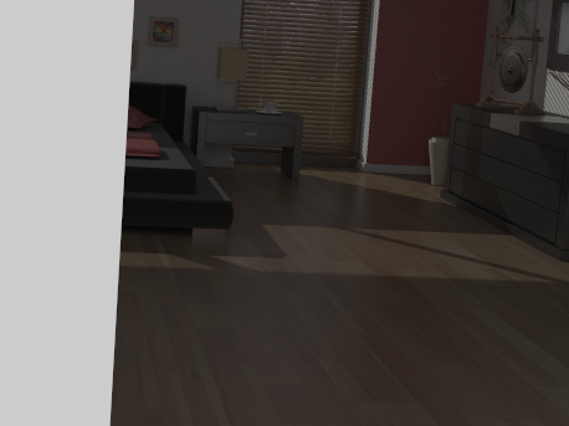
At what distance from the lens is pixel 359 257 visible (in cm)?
517

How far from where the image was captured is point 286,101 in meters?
8.04

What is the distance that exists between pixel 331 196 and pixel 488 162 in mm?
986

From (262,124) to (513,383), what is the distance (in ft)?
13.1

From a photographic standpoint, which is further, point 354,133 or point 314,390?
point 354,133

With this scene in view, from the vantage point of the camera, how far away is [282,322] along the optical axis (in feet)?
13.1

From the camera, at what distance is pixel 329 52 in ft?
26.3

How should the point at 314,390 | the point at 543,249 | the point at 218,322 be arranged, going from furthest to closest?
the point at 543,249
the point at 218,322
the point at 314,390

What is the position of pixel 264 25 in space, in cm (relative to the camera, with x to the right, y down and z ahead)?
(-15, -135, 788)

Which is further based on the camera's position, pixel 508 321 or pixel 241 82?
pixel 241 82

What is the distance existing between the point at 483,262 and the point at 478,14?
3.20 meters

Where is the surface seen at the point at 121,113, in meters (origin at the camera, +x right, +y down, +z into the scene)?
(-0.19, -0.12, 1.29)

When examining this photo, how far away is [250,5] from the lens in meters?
7.90

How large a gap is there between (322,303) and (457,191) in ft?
9.18

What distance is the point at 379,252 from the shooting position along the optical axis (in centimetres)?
532

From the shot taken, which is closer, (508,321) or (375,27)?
(508,321)

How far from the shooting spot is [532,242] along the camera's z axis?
578cm

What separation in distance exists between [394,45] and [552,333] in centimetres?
410

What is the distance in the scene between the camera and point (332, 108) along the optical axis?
8112mm

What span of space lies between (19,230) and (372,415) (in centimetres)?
201

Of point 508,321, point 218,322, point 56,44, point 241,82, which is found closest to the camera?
point 56,44

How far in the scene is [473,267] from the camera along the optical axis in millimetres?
5165

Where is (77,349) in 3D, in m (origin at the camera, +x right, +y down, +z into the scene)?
(-0.25, 0.17, 1.34)
